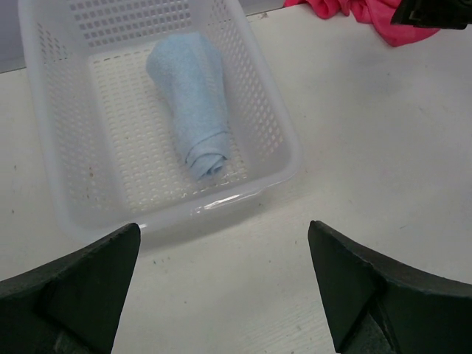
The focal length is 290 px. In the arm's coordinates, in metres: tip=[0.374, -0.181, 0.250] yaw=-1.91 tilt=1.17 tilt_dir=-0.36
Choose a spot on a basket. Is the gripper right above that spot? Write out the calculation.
Basket: pixel (116, 171)
Going straight down, the gripper lands at: (223, 256)
Offset right in the image ≈ -0.149 m
Offset up in the image ≈ 0.113 m
Image right, in the arm's axes = (cos(yaw), sin(yaw)) = (cos(-1.91), sin(-1.91)) = (-0.333, -0.943)
Image up, in the arm's axes = (-sin(yaw), cos(yaw)) = (0.943, -0.333)
Move = offset right × image right + offset up × image up = -0.149 × (-0.333, -0.943) + 0.113 × (0.943, -0.333) = (0.156, 0.103) m
New position = tip + move = (0.374, -0.181) + (0.156, 0.103) = (0.530, -0.078) m
Distance to move = √(0.156² + 0.103²) = 0.187 m
Lined up (within 0.02 m)? 0.187 ≥ 0.02, so no
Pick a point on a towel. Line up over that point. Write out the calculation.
Towel: pixel (184, 66)
Going straight down, the gripper lands at: (223, 256)
Offset right in the image ≈ -0.051 m
Offset up in the image ≈ 0.217 m
Image right, in the arm's axes = (cos(yaw), sin(yaw)) = (cos(-1.91), sin(-1.91)) = (-0.333, -0.943)
Image up, in the arm's axes = (-sin(yaw), cos(yaw)) = (0.943, -0.333)
Move = offset right × image right + offset up × image up = -0.051 × (-0.333, -0.943) + 0.217 × (0.943, -0.333) = (0.222, -0.024) m
New position = tip + move = (0.374, -0.181) + (0.222, -0.024) = (0.596, -0.205) m
Distance to move = √(0.222² + (-0.024)²) = 0.223 m
Already lined up (within 0.02 m)? 0.223 ≥ 0.02, so no
